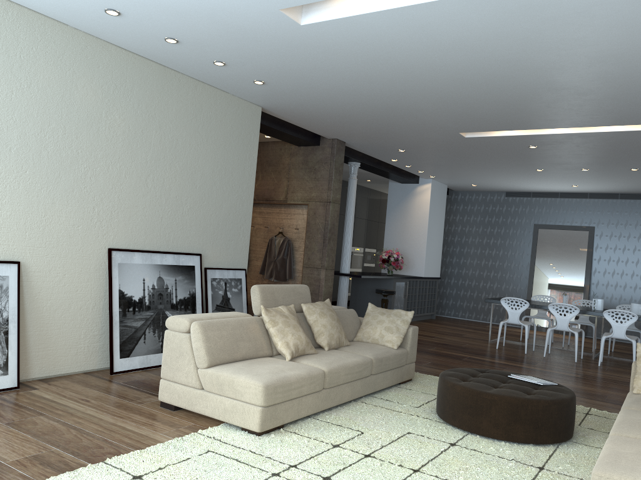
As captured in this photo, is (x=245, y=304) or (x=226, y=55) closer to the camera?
(x=226, y=55)

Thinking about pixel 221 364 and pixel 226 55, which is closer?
pixel 221 364

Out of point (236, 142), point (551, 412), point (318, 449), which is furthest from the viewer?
point (236, 142)

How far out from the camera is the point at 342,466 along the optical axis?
3.27m

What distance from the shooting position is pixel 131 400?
4.29 metres

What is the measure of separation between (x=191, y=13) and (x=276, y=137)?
3977 millimetres

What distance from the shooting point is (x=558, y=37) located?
4.07 metres

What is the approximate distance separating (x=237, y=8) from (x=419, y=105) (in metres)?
2.75

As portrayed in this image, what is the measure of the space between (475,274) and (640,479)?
34.6ft

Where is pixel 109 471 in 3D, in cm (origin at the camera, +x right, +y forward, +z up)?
(-112, 293, -122)

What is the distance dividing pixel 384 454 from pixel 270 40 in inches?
131

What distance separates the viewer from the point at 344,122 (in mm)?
7312

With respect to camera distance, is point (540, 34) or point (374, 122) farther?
point (374, 122)

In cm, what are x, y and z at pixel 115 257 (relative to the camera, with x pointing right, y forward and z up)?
(-191, 518, -17)

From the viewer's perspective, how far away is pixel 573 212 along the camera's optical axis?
38.6 ft

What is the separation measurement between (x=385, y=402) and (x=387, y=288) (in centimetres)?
577

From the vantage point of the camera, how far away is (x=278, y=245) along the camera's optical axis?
8.85m

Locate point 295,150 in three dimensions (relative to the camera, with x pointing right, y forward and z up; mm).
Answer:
(-400, 8754, 1407)

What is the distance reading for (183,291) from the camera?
5.84m

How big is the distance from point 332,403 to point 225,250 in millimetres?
2666

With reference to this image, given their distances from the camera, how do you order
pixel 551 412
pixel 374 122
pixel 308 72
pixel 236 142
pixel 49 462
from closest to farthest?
pixel 49 462, pixel 551 412, pixel 308 72, pixel 236 142, pixel 374 122

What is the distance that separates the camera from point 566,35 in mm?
4040

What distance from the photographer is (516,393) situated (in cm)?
407
